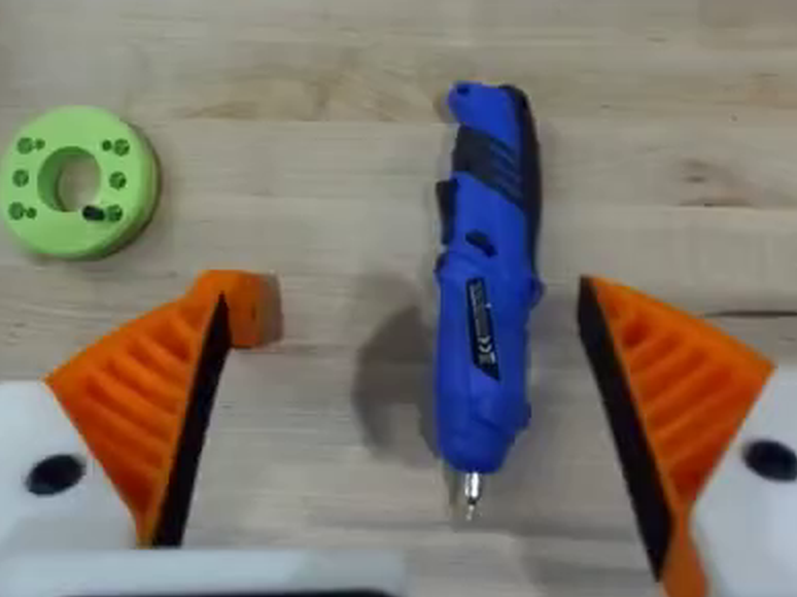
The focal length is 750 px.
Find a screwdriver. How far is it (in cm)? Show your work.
Position in the image: (491, 192)
Edges: (489, 87), (489, 474)
Size in the image = 474 − 87 = 387 px
Actual size ≈ 19.8 cm
Depth = focal length × actual size ÷ size in the image = 750 × 19.8 ÷ 387 = 38.4 cm
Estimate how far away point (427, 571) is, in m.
0.400
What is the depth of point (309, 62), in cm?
44.3
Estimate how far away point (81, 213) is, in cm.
42.0
